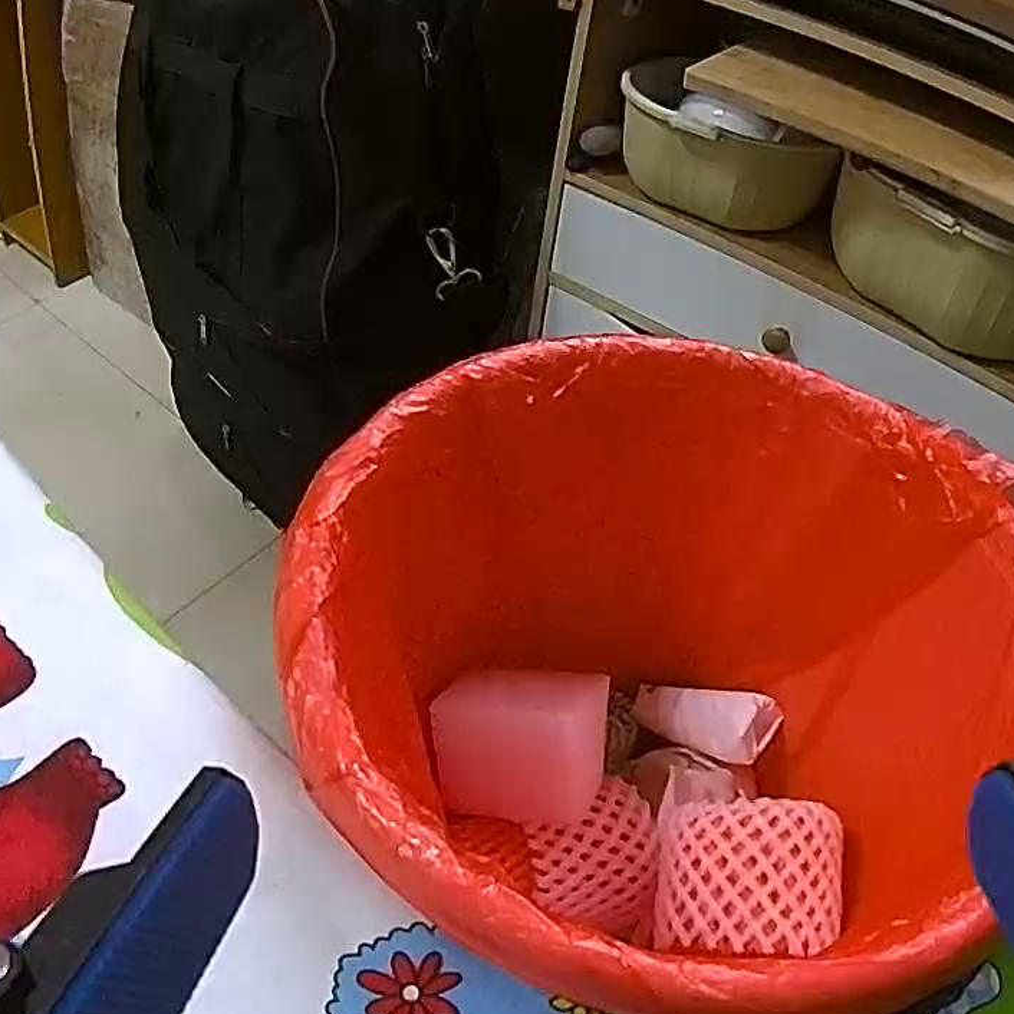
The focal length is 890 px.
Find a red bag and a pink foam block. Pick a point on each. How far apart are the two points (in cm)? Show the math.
Red bag: pixel (645, 510), depth ~ 38.6 cm
Pink foam block: pixel (517, 737), depth ~ 35.7 cm
Difference in the image plane ~ 10.8 cm
Depth difference = 38.6 - 35.7 = 2.9 cm
Straight-line distance = sqrt(difference in the image plane**2 + depth difference**2) = sqrt(10.8**2 + 2.9**2) = 11.2 cm
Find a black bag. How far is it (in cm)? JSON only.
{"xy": [302, 114], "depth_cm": 64.6}
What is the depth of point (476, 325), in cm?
84.7
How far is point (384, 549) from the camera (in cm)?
28.2
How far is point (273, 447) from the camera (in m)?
0.947
